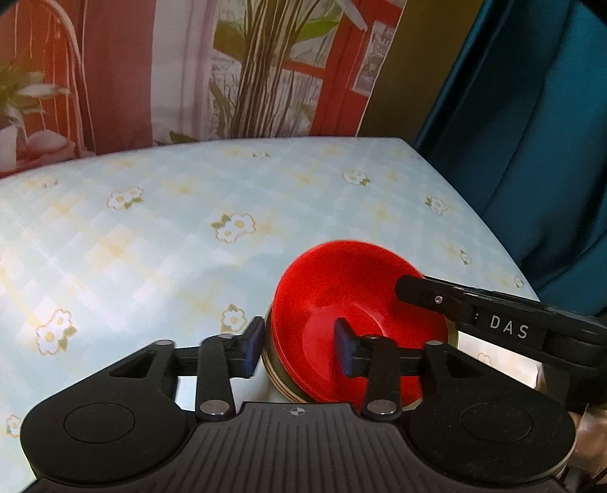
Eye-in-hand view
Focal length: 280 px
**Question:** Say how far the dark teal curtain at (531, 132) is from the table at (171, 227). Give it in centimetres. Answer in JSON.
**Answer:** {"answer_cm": 53.5}

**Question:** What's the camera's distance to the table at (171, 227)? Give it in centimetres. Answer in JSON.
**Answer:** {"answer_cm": 25.2}

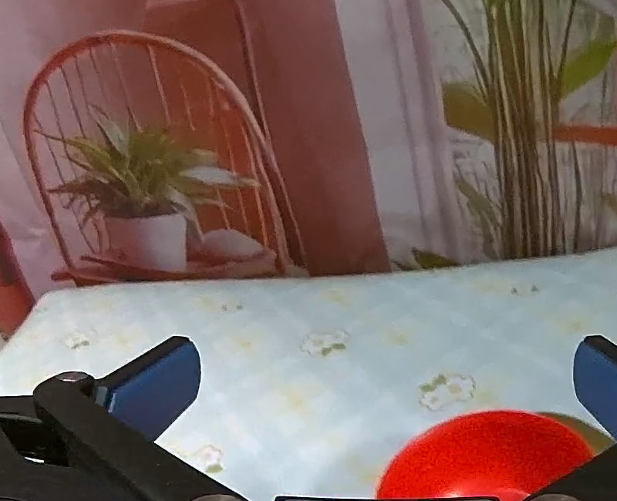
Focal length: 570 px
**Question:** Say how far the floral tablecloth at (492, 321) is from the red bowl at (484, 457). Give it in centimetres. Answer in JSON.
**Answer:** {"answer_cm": 21.6}

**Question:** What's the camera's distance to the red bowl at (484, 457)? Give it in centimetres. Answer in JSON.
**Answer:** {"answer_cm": 31.1}

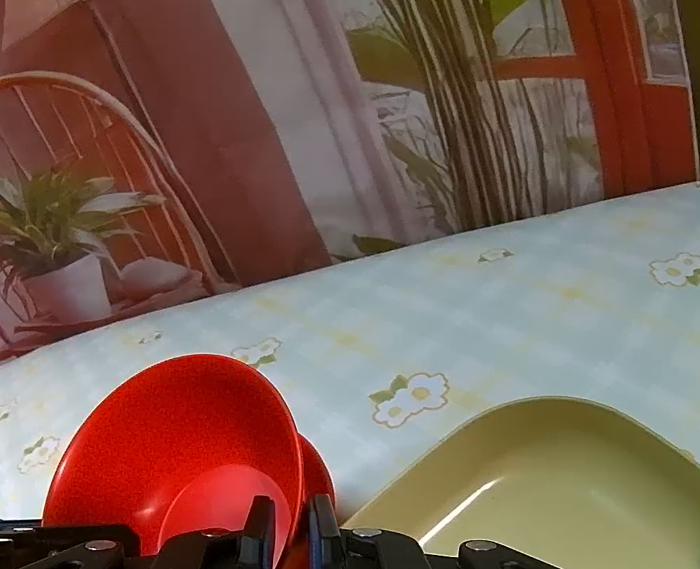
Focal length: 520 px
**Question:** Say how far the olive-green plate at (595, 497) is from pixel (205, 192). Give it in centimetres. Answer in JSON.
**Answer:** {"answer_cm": 46.1}

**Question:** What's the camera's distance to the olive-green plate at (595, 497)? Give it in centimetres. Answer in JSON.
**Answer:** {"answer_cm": 18.6}

